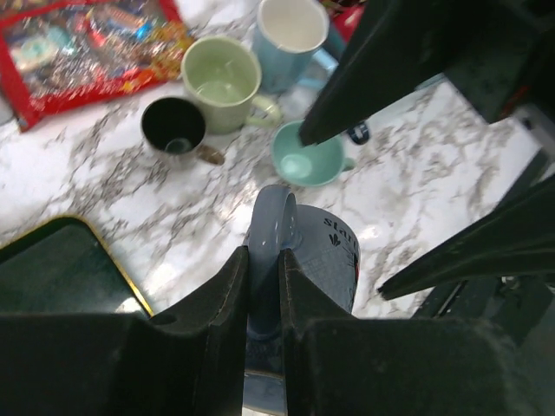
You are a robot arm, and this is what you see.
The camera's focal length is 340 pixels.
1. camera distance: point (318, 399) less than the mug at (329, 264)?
Yes.
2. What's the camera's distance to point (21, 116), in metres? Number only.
0.391
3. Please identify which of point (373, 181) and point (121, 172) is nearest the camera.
point (121, 172)
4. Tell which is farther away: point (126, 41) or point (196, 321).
point (126, 41)
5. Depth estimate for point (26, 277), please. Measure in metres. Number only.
0.370
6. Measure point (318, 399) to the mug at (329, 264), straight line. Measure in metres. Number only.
0.134
